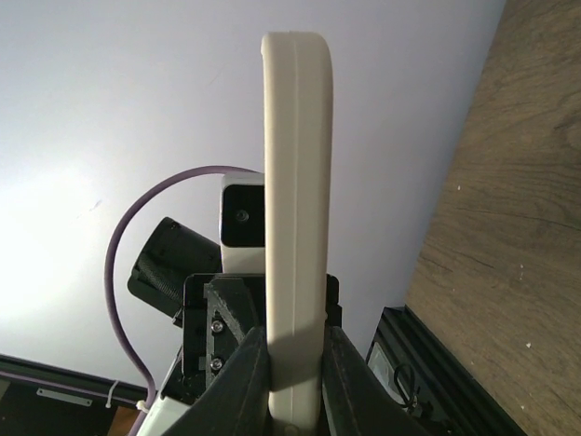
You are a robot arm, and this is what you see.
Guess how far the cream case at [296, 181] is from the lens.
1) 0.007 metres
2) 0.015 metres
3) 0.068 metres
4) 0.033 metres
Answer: 3
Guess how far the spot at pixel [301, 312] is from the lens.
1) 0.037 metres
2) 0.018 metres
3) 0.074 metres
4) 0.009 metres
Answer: 3
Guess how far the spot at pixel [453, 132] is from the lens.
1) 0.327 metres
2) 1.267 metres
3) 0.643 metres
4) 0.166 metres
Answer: 3
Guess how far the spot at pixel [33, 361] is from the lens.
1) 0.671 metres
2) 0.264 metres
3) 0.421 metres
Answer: 1
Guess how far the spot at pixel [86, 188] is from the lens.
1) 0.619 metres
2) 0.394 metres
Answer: 1
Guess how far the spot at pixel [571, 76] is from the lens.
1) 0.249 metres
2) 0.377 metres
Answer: 2
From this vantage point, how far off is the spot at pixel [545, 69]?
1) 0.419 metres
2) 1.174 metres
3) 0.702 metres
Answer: 1
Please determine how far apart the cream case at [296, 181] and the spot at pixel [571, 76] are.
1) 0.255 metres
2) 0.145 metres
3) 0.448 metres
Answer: 3
